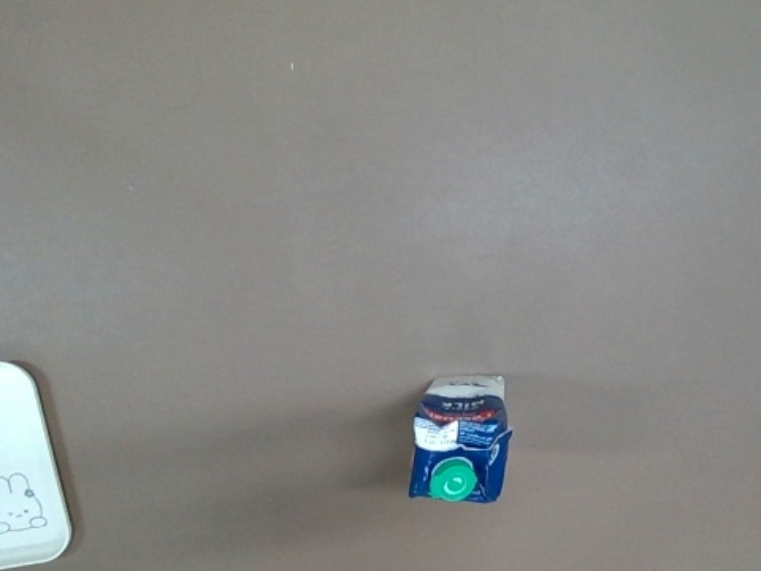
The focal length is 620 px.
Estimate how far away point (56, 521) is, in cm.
64.5
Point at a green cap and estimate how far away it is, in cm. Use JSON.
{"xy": [455, 479], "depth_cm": 45.9}
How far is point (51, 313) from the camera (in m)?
0.62
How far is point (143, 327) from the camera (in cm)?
62.8
